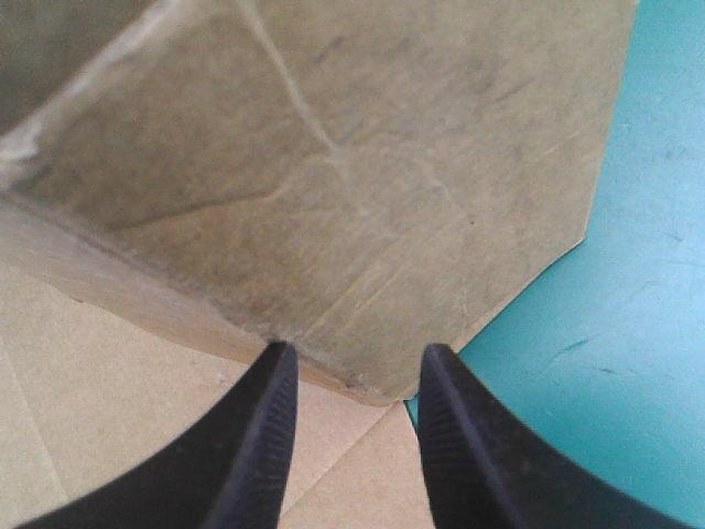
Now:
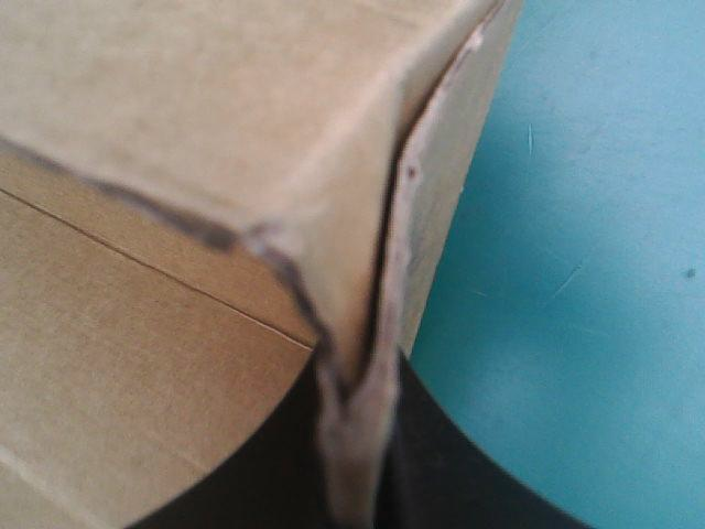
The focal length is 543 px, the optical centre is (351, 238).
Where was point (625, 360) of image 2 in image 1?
out of view
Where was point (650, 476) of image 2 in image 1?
out of view
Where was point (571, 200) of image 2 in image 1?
out of view
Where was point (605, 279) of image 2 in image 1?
out of view
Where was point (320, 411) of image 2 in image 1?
on the gripper
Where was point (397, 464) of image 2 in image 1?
on the gripper
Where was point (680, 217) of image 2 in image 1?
out of view
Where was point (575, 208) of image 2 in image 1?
out of view
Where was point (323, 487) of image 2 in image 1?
on the gripper
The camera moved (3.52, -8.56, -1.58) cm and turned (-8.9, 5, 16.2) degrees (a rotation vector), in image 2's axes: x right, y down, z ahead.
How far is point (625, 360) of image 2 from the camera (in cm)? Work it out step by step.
Same point in image 1: out of view, so can't triangulate
Depth ≈ 20.6 cm
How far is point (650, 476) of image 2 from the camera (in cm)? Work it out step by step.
Same point in image 1: out of view, so can't triangulate
Depth ≈ 20.2 cm
